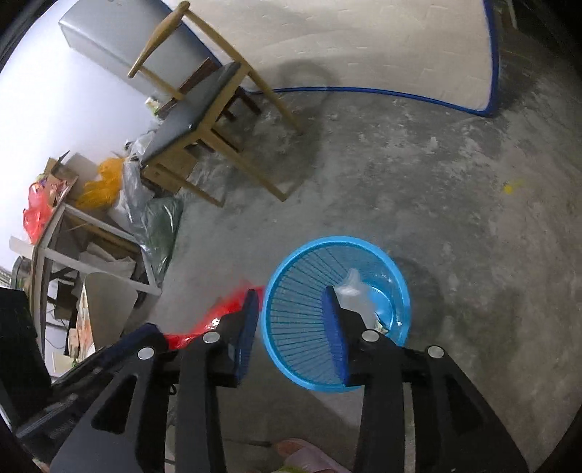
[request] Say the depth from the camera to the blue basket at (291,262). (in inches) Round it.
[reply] Relative to the camera, the blue basket at (291,262) sits at a depth of 16in.
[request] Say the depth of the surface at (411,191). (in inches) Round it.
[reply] Relative to the camera, the surface at (411,191) sits at a depth of 21in.
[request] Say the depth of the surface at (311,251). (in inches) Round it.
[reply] Relative to the camera, the surface at (311,251) sits at a depth of 15in.
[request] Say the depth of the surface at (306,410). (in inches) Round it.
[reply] Relative to the camera, the surface at (306,410) sits at a depth of 18in.
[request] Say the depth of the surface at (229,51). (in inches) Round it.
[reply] Relative to the camera, the surface at (229,51) sits at a depth of 20in.
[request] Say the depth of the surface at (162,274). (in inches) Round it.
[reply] Relative to the camera, the surface at (162,274) sits at a depth of 42in.
